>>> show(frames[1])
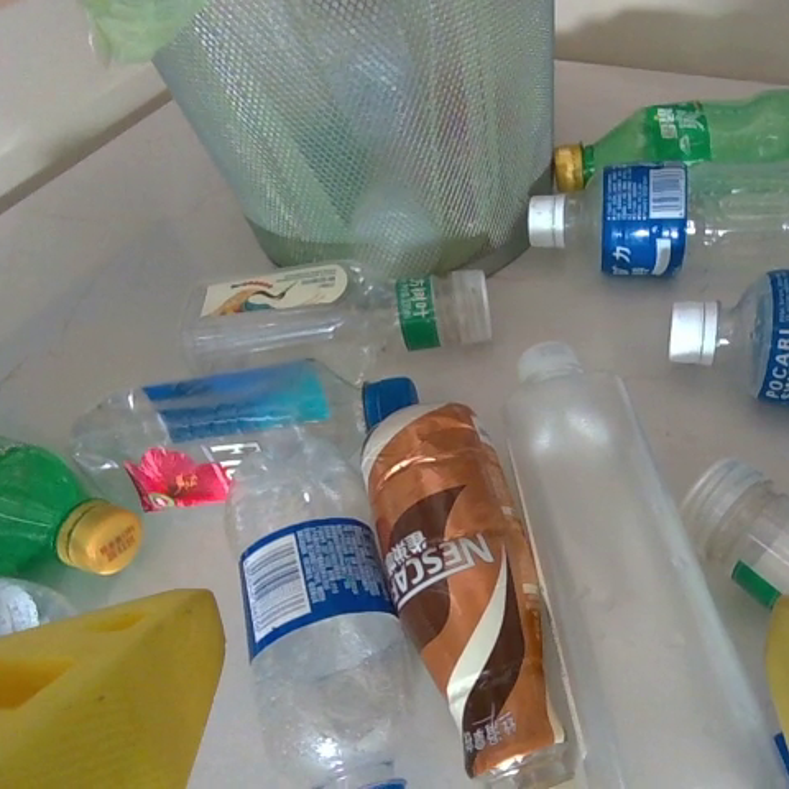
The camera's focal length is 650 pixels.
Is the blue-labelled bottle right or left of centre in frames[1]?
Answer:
right
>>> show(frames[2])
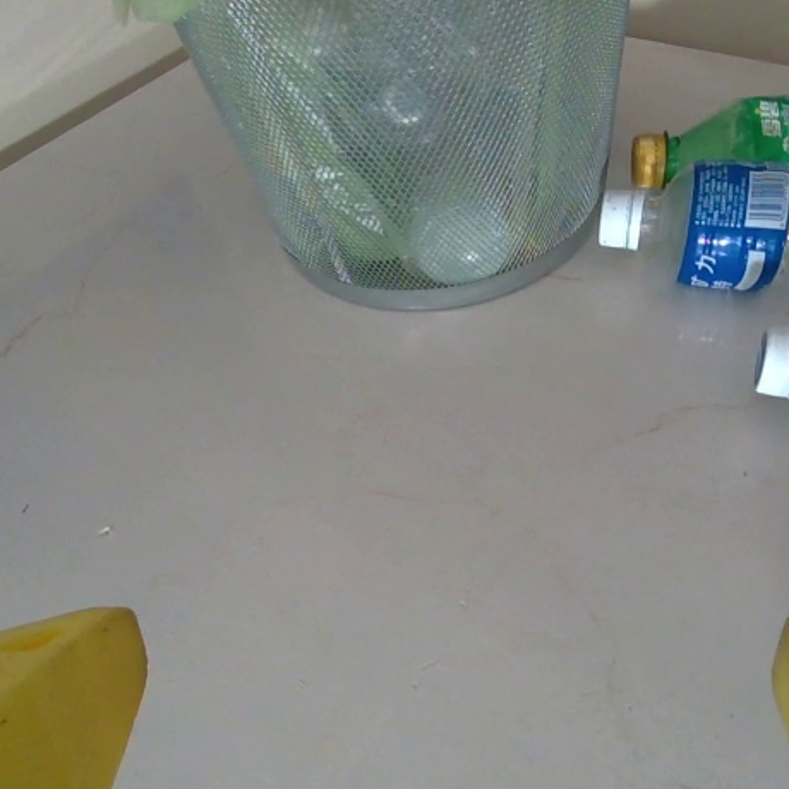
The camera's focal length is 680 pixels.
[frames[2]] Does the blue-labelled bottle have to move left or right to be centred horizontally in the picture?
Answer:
left
